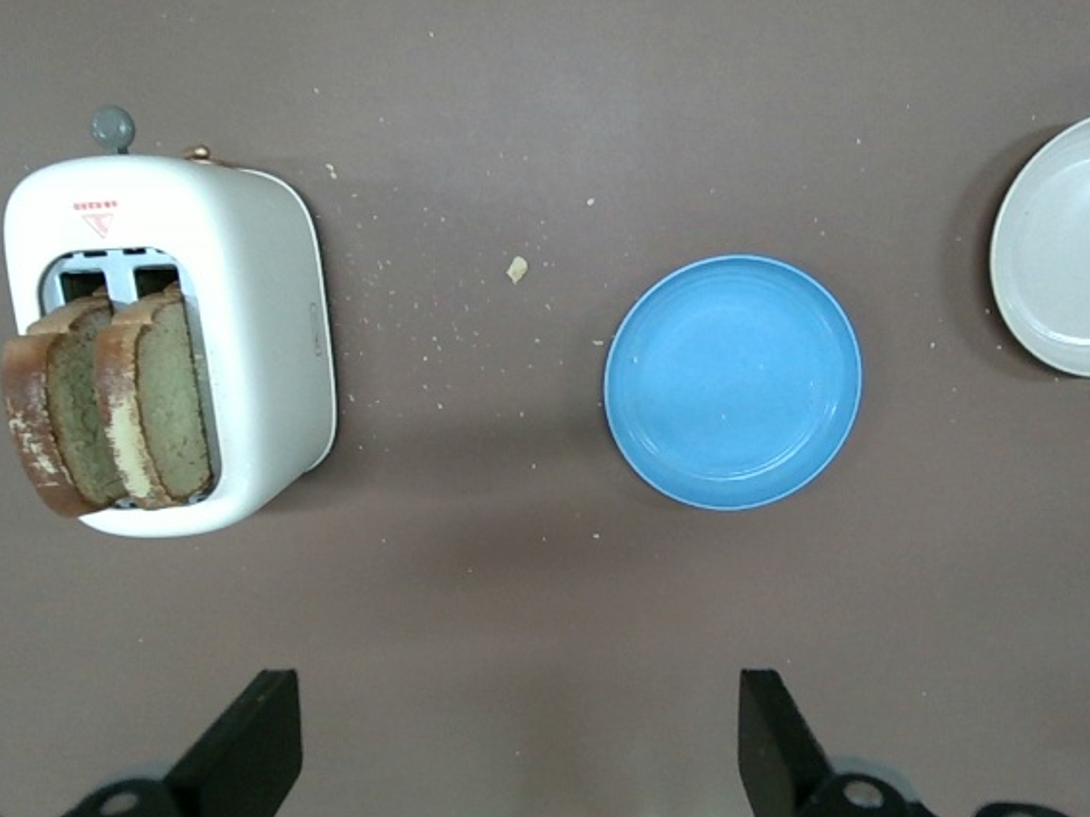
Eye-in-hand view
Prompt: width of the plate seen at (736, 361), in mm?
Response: 197 mm.

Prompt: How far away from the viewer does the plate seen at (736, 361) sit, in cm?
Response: 58.6 cm.

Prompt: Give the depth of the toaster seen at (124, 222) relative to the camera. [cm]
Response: 40.5 cm.

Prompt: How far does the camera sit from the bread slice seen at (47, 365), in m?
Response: 0.358 m.

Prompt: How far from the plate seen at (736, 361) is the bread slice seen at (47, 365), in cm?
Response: 44.7 cm.

